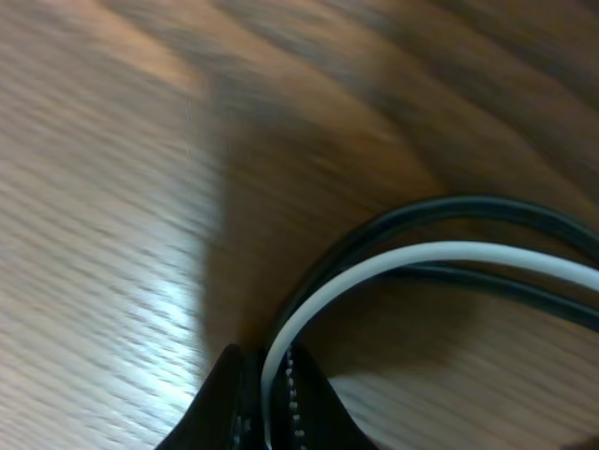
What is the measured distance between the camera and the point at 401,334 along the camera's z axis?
0.09m

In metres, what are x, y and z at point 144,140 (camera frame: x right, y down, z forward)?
(-0.034, -0.019, 0.087)

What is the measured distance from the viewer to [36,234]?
9.3cm

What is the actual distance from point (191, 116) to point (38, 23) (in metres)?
0.04

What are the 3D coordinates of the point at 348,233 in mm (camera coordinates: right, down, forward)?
(10, 2, 89)

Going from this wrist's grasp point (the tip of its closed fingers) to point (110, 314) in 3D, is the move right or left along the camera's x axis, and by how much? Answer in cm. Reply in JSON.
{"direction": "left", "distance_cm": 3.9}

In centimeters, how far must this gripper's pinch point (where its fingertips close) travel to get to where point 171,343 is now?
2.4

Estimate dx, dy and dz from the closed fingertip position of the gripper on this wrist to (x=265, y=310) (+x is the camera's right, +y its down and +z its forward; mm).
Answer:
(0, -14, -1)

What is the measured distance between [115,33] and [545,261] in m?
0.10

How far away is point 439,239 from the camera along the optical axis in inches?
3.49

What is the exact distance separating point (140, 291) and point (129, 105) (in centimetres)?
4.3

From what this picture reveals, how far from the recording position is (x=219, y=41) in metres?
0.08

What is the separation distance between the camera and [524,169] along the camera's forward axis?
85 mm

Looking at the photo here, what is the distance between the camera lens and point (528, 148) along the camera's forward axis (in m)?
0.08

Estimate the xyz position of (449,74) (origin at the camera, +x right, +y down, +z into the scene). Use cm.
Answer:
(2.9, -3.0, 8.1)

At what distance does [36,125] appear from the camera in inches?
3.44

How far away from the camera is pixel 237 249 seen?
9.1 centimetres

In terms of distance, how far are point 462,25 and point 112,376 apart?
11.2 centimetres

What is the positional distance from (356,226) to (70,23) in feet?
0.25

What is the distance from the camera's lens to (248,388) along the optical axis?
0.287 feet

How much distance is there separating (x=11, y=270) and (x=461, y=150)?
108 mm
